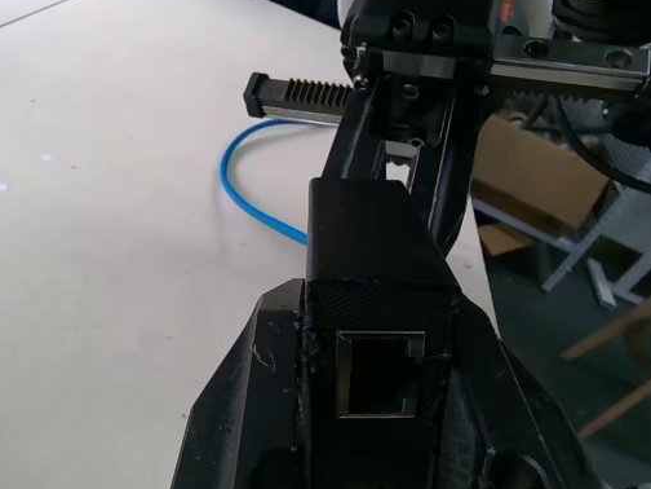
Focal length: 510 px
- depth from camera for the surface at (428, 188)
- Around 0.125 metres.
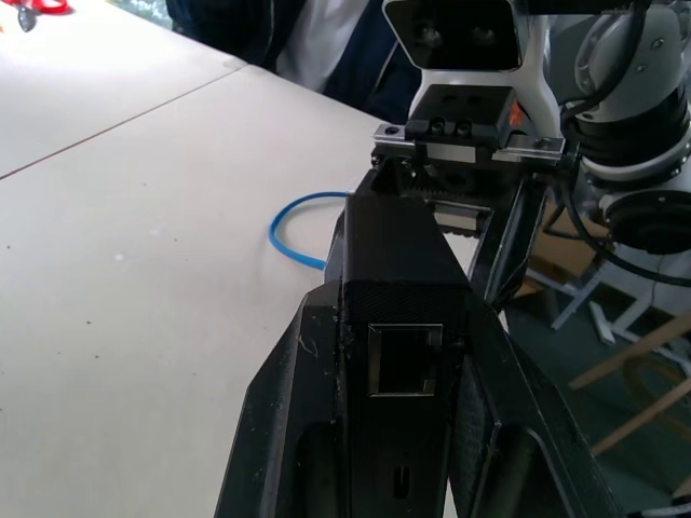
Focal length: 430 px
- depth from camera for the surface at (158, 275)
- Around 0.267 metres.
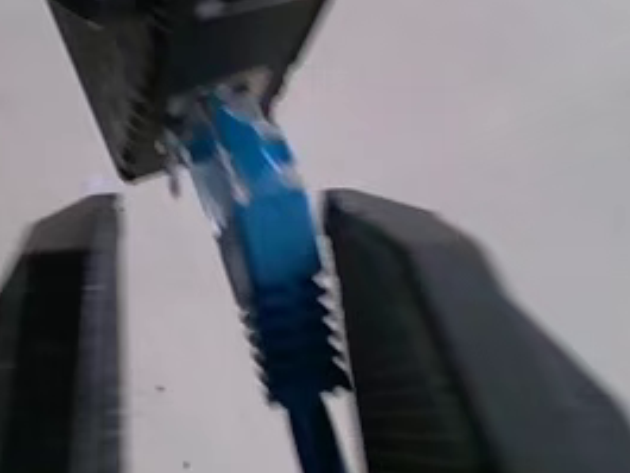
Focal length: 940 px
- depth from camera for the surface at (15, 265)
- Around 0.081 metres.
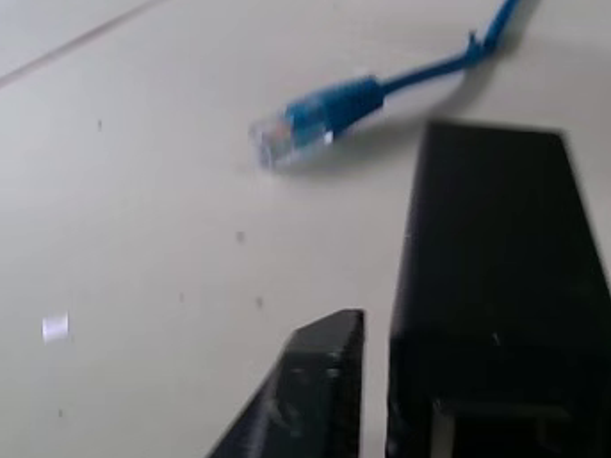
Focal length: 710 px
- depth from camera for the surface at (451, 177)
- Around 0.094 metres.
